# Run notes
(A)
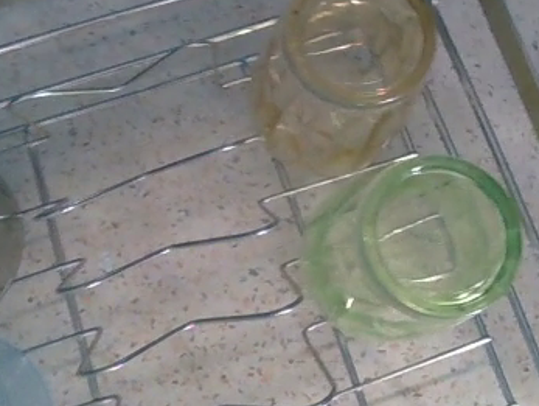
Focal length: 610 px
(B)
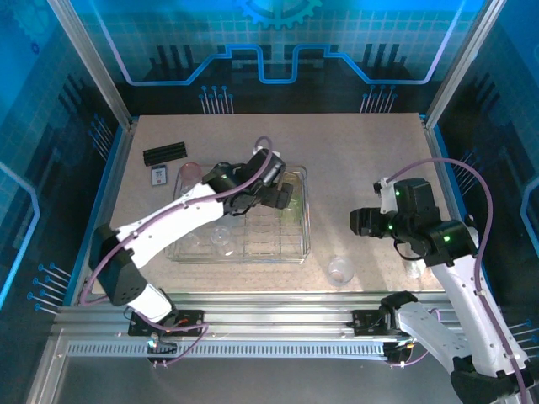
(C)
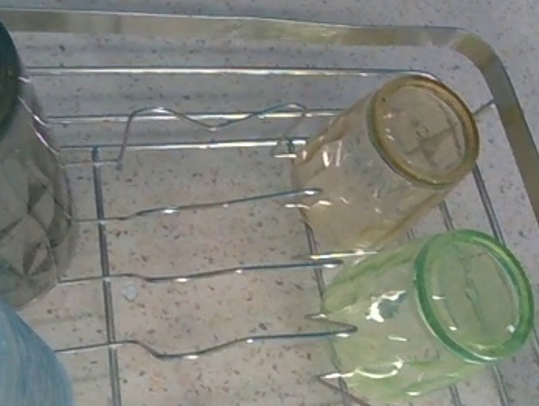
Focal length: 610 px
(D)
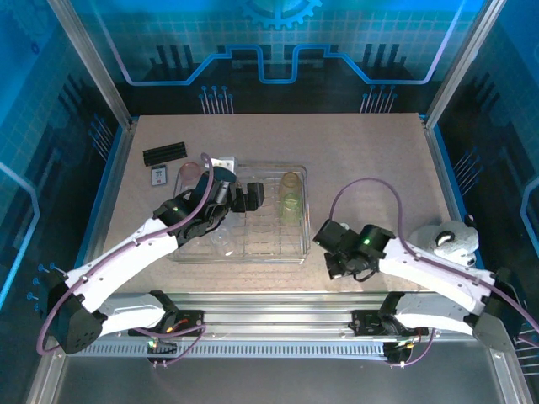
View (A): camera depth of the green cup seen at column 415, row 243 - 20.1 centimeters
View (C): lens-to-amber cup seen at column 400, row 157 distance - 26.4 centimeters
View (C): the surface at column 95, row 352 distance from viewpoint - 29.8 centimeters
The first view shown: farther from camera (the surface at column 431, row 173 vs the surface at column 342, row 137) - the surface at column 342, row 137
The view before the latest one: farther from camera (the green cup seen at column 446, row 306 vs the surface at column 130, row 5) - the surface at column 130, row 5
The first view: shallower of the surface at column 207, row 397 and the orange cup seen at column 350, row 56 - the orange cup seen at column 350, row 56
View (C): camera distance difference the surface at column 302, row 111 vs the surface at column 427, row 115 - 10.9 centimeters
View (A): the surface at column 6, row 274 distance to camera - 25.9 centimeters
